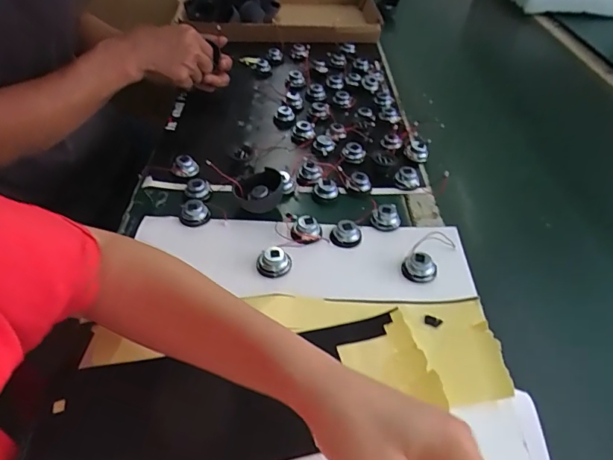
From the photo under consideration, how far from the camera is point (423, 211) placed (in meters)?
0.562

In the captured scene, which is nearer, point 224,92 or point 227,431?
point 227,431

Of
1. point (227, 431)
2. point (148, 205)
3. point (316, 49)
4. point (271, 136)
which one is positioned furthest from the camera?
point (316, 49)

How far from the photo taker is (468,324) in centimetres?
42.0

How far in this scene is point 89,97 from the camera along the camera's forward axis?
1.832 ft

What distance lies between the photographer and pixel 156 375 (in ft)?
1.326

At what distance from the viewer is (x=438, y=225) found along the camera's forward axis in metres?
0.540

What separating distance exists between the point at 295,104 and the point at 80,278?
51.8cm

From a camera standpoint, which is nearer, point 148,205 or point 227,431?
point 227,431

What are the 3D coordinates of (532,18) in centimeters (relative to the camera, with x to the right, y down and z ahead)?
(67.2, -62.9, 131.3)

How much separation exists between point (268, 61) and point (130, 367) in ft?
2.132

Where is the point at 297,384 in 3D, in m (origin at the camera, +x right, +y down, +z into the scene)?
(-0.005, 0.089, 0.256)

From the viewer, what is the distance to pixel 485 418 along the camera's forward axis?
359 millimetres

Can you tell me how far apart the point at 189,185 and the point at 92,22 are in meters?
0.516

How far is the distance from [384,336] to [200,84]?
0.504 meters

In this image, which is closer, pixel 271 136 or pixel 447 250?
pixel 447 250

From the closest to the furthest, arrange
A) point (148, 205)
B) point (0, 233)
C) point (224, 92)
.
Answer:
point (0, 233) → point (148, 205) → point (224, 92)

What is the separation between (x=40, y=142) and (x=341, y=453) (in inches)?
20.70

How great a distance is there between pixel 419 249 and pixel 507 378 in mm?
161

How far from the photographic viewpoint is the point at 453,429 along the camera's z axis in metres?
0.236

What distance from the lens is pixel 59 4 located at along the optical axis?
0.624m

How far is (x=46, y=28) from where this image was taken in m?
0.606

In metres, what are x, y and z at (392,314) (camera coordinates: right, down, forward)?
(0.082, 0.081, 0.422)
